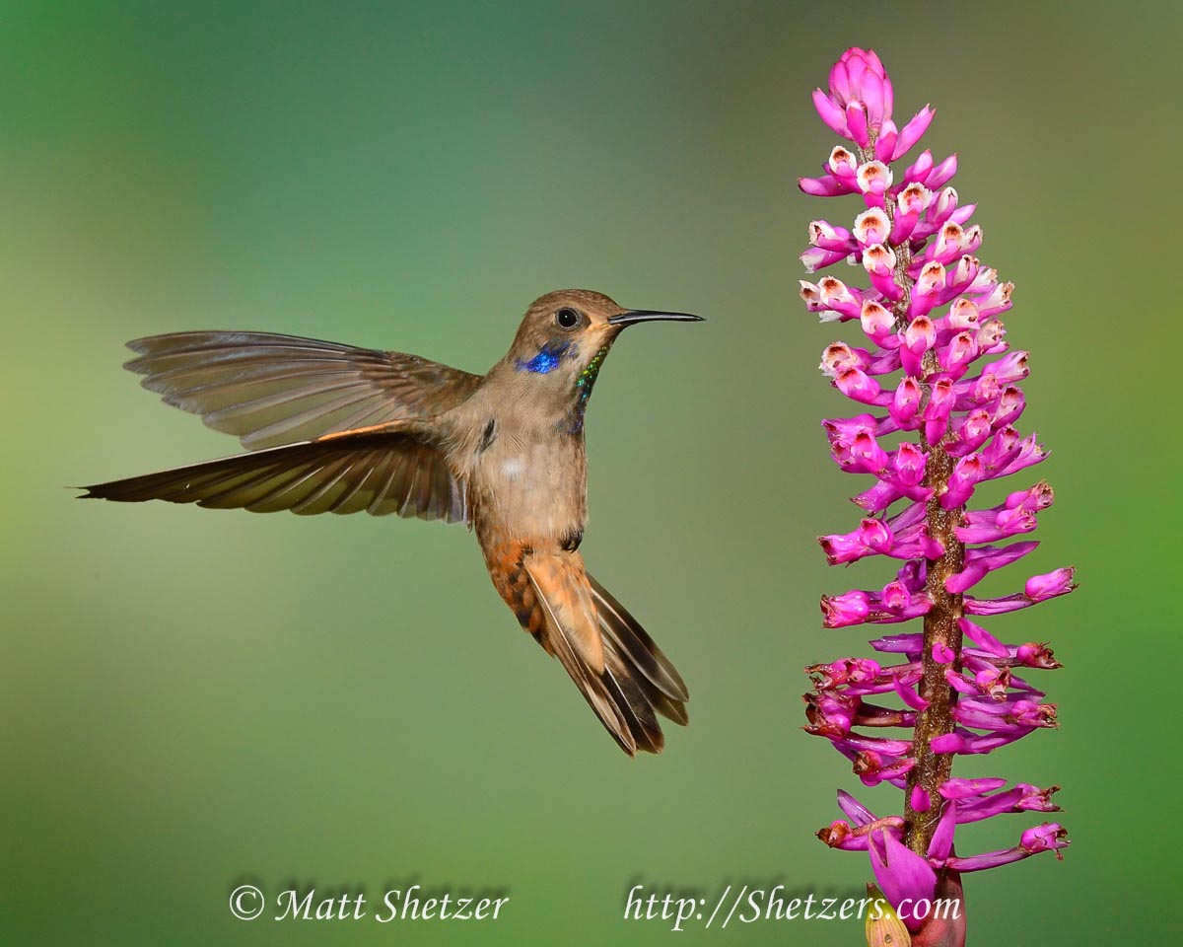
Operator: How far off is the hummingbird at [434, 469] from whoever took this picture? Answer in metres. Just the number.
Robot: 0.338
